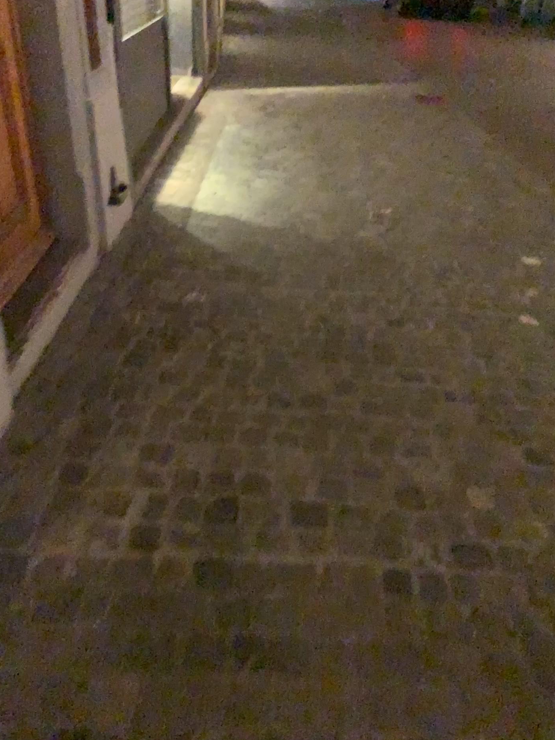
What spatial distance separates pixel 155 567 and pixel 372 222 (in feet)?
8.93

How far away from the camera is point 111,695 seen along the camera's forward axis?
1.28 metres

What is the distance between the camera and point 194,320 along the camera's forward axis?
2.57 metres

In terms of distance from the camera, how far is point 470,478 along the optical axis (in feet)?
6.26

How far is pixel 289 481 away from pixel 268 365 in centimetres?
62

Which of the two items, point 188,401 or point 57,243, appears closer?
point 188,401

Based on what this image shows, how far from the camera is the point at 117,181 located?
127 inches

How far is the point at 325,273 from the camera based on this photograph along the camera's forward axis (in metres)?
3.07

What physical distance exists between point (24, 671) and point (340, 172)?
3983mm

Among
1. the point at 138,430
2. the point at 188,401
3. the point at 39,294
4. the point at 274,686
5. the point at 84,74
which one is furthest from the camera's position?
the point at 84,74

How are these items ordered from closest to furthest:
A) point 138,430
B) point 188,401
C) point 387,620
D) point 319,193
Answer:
point 387,620 < point 138,430 < point 188,401 < point 319,193

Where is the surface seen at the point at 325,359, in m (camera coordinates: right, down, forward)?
(0.18, -0.04, 2.41)

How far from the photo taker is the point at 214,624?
1.43 meters

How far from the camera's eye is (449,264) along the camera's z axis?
10.9 feet

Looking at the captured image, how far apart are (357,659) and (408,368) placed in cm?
124

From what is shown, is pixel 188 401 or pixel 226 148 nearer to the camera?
pixel 188 401

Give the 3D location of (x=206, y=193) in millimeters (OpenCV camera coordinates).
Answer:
(-445, -1104, 3945)

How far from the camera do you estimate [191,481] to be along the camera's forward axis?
1.79 m

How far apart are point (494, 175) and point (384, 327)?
2.70 metres

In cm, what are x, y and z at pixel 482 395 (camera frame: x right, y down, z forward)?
(74, 9, 229)

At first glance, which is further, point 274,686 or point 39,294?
point 39,294

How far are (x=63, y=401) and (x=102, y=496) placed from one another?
0.46m

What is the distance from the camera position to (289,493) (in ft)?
5.88
